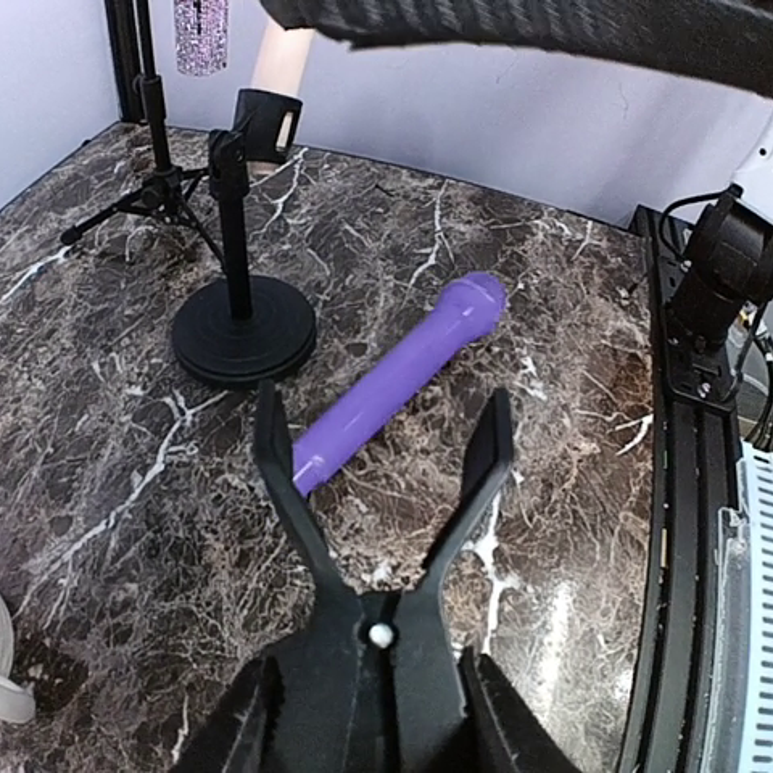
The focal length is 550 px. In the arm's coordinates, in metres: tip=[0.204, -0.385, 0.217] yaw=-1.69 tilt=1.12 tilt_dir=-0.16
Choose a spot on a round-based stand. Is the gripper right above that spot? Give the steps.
Round-based stand: at (226, 353)
Going straight down, the gripper lands at: (370, 682)
Offset right in the image ≈ -0.084 m
Offset up in the image ≈ 0.250 m
Image right, in the arm's axes = (cos(yaw), sin(yaw)) = (cos(-1.69), sin(-1.69)) = (-0.119, -0.993)
Image up, in the arm's axes = (-sin(yaw), cos(yaw)) = (0.993, -0.119)
Move = offset right * image right + offset up * image up = -0.084 * (-0.119, -0.993) + 0.250 * (0.993, -0.119) = (0.258, 0.054) m
Target = tip + move = (0.204, -0.385) + (0.258, 0.054) = (0.462, -0.331) m
Distance to move = sqrt(0.258^2 + 0.054^2) = 0.264 m
Lined up (within 0.02 m)? 0.264 >= 0.02, so no
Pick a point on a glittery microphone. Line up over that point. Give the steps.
Glittery microphone: at (203, 60)
Going straight down, the gripper lands at: (370, 682)
Offset right in the image ≈ -0.106 m
Offset up in the image ≈ 0.367 m
Image right, in the arm's axes = (cos(yaw), sin(yaw)) = (cos(-1.69), sin(-1.69)) = (-0.119, -0.993)
Image up, in the arm's axes = (-sin(yaw), cos(yaw)) = (0.993, -0.119)
Move = offset right * image right + offset up * image up = -0.106 * (-0.119, -0.993) + 0.367 * (0.993, -0.119) = (0.377, 0.062) m
Target = tip + move = (0.204, -0.385) + (0.377, 0.062) = (0.581, -0.323) m
Distance to move = sqrt(0.377^2 + 0.062^2) = 0.382 m
Lined up before moving (within 0.02 m)? 0.382 >= 0.02, so no
